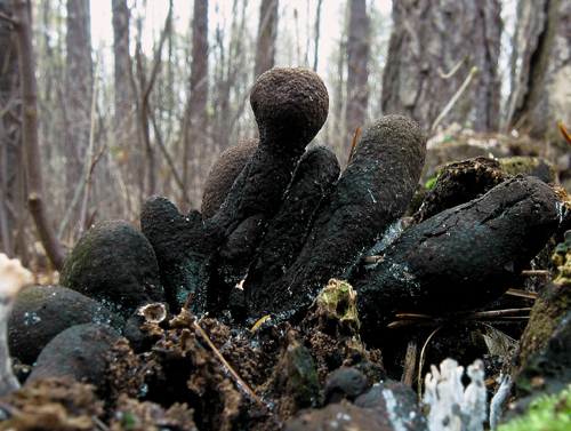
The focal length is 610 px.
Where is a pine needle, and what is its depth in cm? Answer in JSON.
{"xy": [228, 366], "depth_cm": 13.3}
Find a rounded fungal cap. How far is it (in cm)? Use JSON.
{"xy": [289, 105], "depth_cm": 14.9}
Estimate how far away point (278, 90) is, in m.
0.151
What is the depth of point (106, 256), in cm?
15.3
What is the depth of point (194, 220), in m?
0.171
